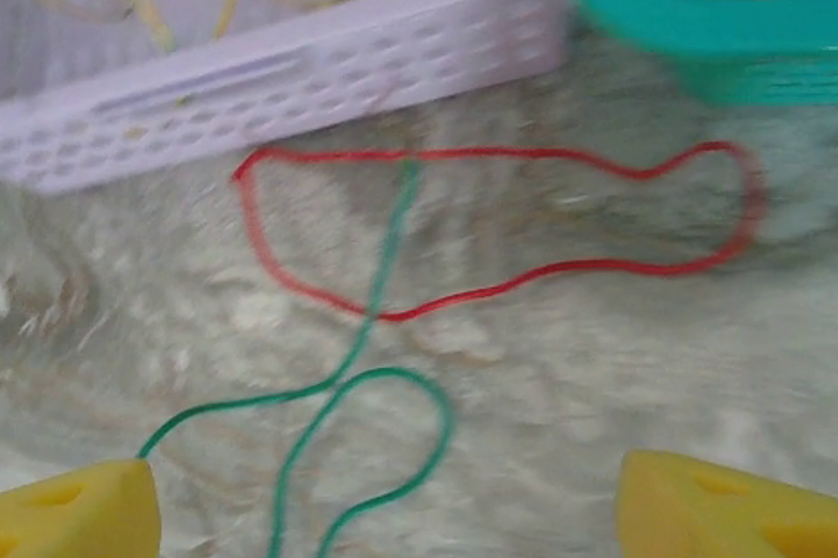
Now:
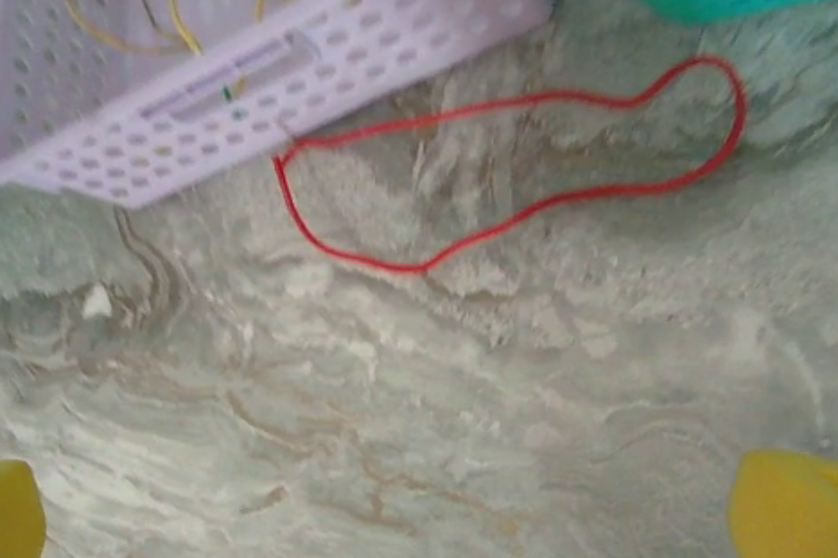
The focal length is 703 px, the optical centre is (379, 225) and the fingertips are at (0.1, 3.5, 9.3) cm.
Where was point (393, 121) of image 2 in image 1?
[378, 148]
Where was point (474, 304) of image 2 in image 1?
[451, 364]
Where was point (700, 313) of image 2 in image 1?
[691, 407]
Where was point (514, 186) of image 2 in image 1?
[505, 241]
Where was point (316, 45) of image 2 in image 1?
[318, 63]
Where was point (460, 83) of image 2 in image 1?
[453, 117]
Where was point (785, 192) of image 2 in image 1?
[785, 295]
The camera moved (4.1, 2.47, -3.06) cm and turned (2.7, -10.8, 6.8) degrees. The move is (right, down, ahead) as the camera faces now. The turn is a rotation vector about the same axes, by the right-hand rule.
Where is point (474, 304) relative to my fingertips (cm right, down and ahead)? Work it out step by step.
In image 1: (451, 364)
Lens distortion: small
With the camera's turn undone = (451, 364) rotated by (-2.7, 10.8, -6.8) degrees = (610, 387)
Shift in x = 610 - 474 = 136 px
Pixels from centre = 610 - 379 = 231 px
Depth = (focal length * move right - pixels from centre * move ahead) / shift = (703 * 4.1 - 231 * (-3.06)) / 136 = (2882.3 - (-706.86)) / 136 = 3589.16 / 136 = 26.4 cm
Right of the camera = (x - centre x) * depth / focal length = (474 - 379) * 26.4 / 703 = 3.6 cm
Down from the camera = (y - centre y) * depth / focal length = (304 - 225) * 26.4 / 703 = 3.0 cm
From the fingertips = (right, down, depth) - fingertips = (3.6, 3.0, 26.4) - (0.1, 3.5, 9.3) = (3.5, -0.5, 17.1) cm
Between the fingers? no
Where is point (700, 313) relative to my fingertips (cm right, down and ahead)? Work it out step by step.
In image 1: (691, 407)
Lens distortion: small
With the camera's turn undone = (691, 407) rotated by (-2.7, 10.8, -6.8) degrees = (897, 414)
Shift in x = 897 - 700 = 197 px
Pixels from centre = 897 - 379 = 518 px
Depth = (focal length * move right - pixels from centre * move ahead) / shift = (703 * 4.1 - 518 * (-3.06)) / 197 = (2882.3 - (-1585.08)) / 197 = 4467.38 / 197 = 22.7 cm
Right of the camera = (x - centre x) * depth / focal length = (700 - 379) * 22.7 / 703 = 10.4 cm
Down from the camera = (y - centre y) * depth / focal length = (313 - 225) * 22.7 / 703 = 2.8 cm
From the fingertips = (right, down, depth) - fingertips = (10.4, 2.8, 22.7) - (0.1, 3.5, 9.3) = (10.3, -0.7, 13.4) cm
Between the fingers? no
